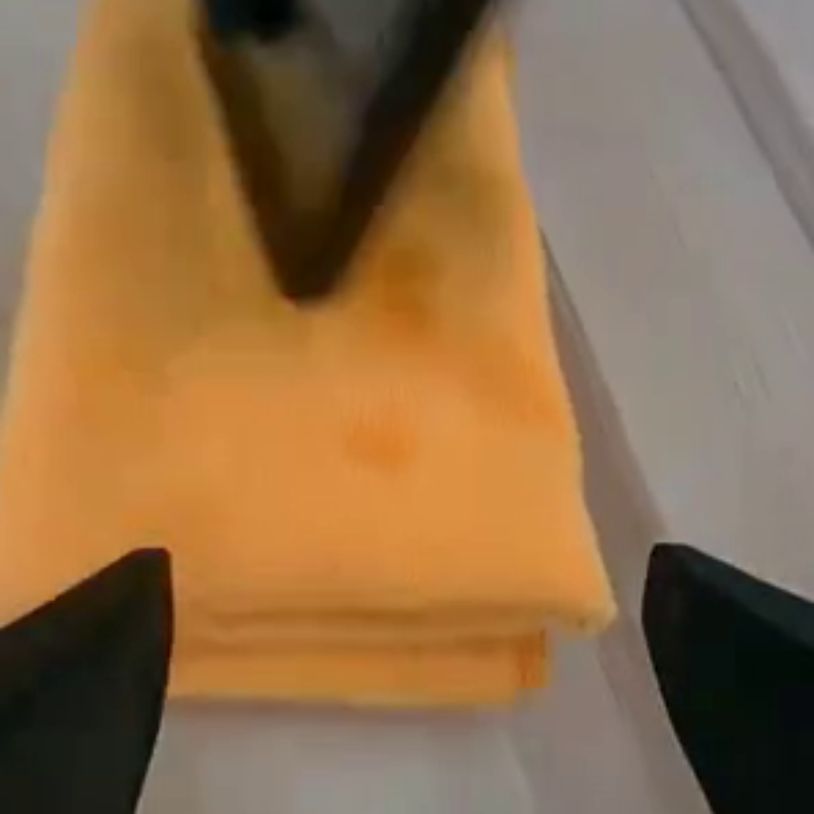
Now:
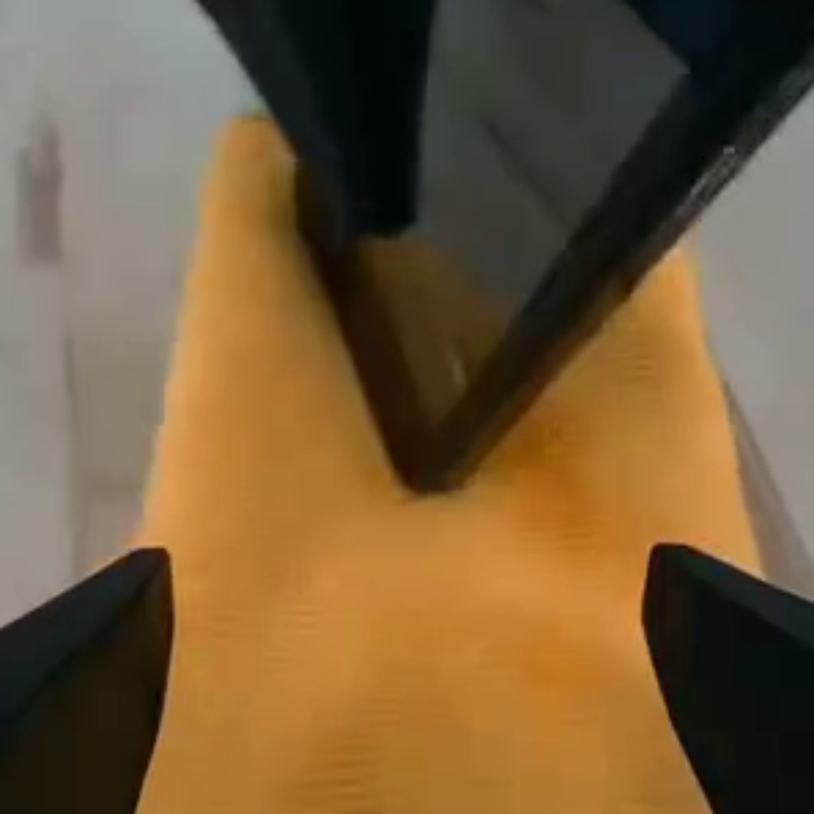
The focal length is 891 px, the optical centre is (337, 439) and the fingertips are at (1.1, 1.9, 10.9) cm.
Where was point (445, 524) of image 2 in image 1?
[314, 341]
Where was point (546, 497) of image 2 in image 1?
[399, 318]
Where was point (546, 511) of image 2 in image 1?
[399, 330]
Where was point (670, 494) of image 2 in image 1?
[494, 315]
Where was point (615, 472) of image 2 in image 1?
[450, 298]
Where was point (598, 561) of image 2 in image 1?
[442, 370]
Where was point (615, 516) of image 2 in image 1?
[450, 334]
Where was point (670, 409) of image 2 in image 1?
[495, 246]
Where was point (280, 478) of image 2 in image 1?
[153, 301]
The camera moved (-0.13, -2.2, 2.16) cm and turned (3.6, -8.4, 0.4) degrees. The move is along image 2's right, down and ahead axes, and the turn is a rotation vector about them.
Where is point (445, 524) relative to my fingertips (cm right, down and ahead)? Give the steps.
In image 1: (314, 341)
Lens distortion: small
With the camera's turn undone = (314, 341) rotated by (-3.6, 8.4, -0.4) degrees = (444, 397)
Parallax in y = 397 - 524 = -127 px
Pixels from centre = 397 - 439 = -42 px
Depth = (focal length * move down - pixels from centre * move ahead) / parallax = (891 * (-2.2) - (-42) * 2.16) / (-127) = (-1960.2 - (-90.72)) / (-127) = -1869.48 / (-127) = 14.7 cm
Right of the camera = (x - centre x) * depth / focal length = (445 - 337) * 14.7 / 891 = 1.8 cm
Down from the camera = (y - centre y) * depth / focal length = (524 - 439) * 14.7 / 891 = 1.4 cm
From the fingertips = (right, down, depth) - fingertips = (1.8, 1.4, 14.7) - (1.1, 1.9, 10.9) = (0.7, -0.5, 3.8) cm
Is that point where the fingertips would close? no
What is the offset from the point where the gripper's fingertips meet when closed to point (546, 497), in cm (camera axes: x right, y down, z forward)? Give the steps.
In image 1: (399, 318)
Lens distortion: small
With the camera's turn undone = (399, 318) rotated by (-3.6, 8.4, -0.4) degrees = (531, 372)
Parallax in y = 372 - 497 = -125 px
Pixels from centre = 372 - 439 = -67 px
Depth = (focal length * move down - pixels from centre * move ahead) / parallax = (891 * (-2.2) - (-67) * 2.16) / (-125) = (-1960.2 - (-144.72)) / (-125) = -1815.48 / (-125) = 14.5 cm
Right of the camera = (x - centre x) * depth / focal length = (546 - 337) * 14.5 / 891 = 3.4 cm
Down from the camera = (y - centre y) * depth / focal length = (497 - 439) * 14.5 / 891 = 0.9 cm
From the fingertips = (right, down, depth) - fingertips = (3.4, 0.9, 14.5) - (1.1, 1.9, 10.9) = (2.3, -1.0, 3.6) cm
Is that point where the fingertips would close? no
